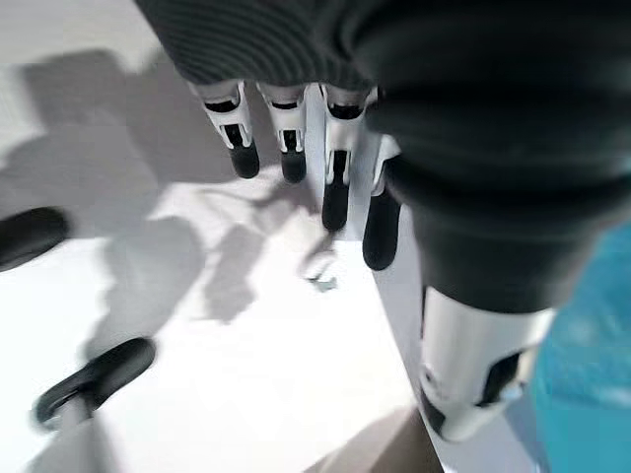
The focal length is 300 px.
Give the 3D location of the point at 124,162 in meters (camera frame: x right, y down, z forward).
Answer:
(-0.337, -0.182, 0.555)

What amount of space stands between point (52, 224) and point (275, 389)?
0.59 meters

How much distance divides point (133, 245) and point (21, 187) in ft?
0.58

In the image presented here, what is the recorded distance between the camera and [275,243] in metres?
0.73

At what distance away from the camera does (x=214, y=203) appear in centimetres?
64.7

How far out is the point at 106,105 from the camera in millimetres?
530

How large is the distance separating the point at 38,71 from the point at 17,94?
49mm

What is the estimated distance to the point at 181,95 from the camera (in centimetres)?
59.0

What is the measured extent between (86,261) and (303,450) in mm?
730

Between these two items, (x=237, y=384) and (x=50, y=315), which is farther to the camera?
(x=237, y=384)

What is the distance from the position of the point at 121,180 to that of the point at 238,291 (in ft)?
1.03

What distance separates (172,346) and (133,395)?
0.360ft

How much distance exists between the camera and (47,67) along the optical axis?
1.586 ft

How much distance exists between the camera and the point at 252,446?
0.76m

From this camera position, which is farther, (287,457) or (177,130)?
(287,457)

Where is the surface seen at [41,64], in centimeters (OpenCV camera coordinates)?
(-42.3, -31.2, 47.9)

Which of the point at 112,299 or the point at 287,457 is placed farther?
the point at 287,457

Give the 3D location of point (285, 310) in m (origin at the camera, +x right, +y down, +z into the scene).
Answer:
(-0.063, 0.127, 0.773)

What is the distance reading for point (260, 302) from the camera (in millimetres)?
733

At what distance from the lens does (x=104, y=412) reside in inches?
22.50

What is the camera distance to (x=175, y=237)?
0.61m
